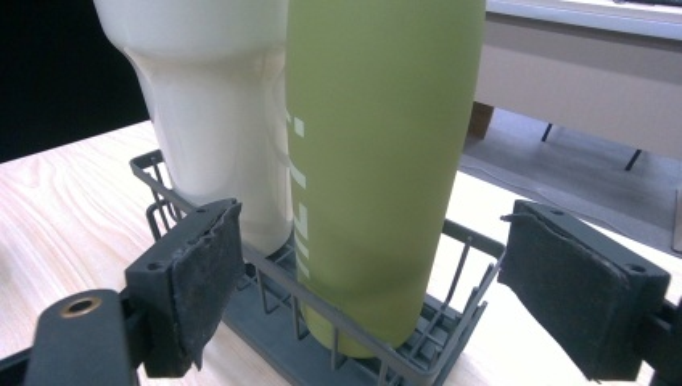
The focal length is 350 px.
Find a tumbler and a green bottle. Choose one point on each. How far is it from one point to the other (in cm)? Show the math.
Tumbler: at (209, 103), depth: about 17.0 cm
Green bottle: at (378, 161), depth: about 11.4 cm
Gap across the image: about 8.3 cm
Depth gap = 17.0 - 11.4 = 5.6 cm
Straight-line distance = sqrt(gap across the image^2 + depth gap^2) = sqrt(8.3^2 + 5.6^2) = 10.0 cm
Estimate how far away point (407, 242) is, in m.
0.135
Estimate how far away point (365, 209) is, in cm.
12.6
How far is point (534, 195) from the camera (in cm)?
158.1
